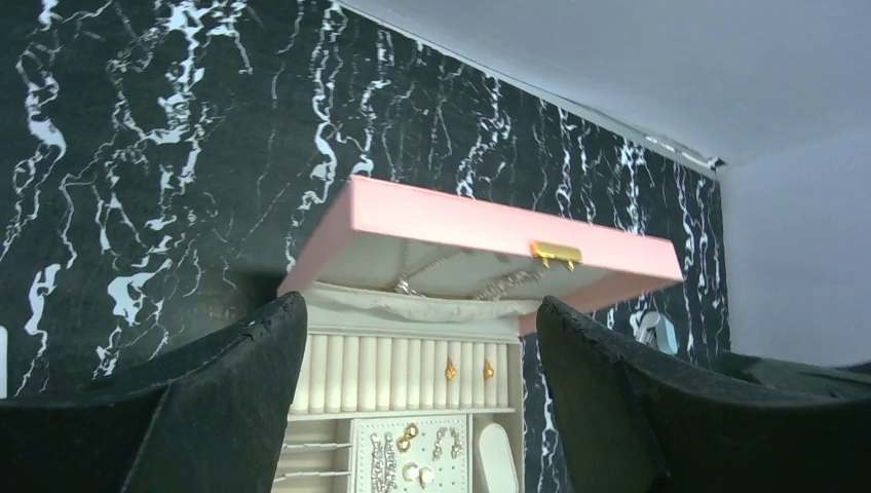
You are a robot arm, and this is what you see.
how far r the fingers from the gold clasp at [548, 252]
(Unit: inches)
About 4.4 in
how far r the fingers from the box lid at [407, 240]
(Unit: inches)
About 2.4 in
